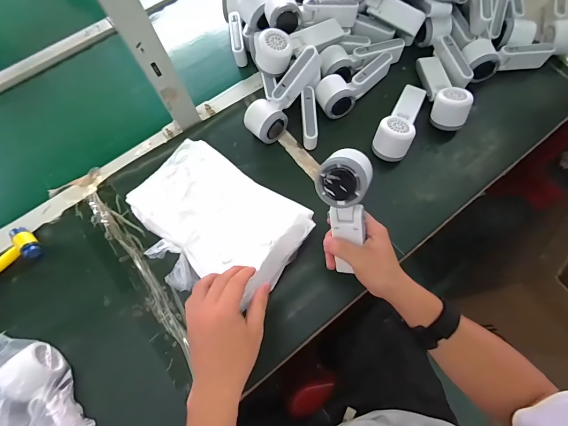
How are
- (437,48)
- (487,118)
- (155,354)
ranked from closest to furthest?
(155,354) < (437,48) < (487,118)

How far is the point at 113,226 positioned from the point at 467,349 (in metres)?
0.535

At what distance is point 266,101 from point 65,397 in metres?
0.505

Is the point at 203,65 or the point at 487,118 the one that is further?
the point at 487,118

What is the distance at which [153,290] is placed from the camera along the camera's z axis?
489 millimetres

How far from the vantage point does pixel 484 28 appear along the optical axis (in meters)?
0.564

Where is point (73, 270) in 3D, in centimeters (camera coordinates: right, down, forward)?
(-32.7, 9.0, 51.7)

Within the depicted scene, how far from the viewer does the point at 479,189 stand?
1.683ft

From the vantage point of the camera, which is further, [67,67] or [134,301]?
[67,67]

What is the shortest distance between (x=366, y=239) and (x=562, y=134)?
1083mm

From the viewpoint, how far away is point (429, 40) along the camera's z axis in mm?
598

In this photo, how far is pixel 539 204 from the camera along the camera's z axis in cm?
99.4

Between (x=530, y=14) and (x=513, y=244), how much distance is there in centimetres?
55.0

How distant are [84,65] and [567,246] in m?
1.073

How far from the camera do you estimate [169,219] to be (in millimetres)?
458

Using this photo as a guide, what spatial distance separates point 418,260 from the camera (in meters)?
1.159

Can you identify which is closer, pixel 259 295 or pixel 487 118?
pixel 259 295

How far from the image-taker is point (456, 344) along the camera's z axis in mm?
372

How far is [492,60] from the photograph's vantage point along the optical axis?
54.8 centimetres

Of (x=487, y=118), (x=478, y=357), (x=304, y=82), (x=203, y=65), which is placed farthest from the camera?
(x=487, y=118)

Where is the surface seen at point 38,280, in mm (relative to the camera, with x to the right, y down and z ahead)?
(-376, 103, 513)

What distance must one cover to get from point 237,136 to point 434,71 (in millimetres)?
387

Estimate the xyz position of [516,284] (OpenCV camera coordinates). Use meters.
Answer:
(0.549, 0.168, 0.717)
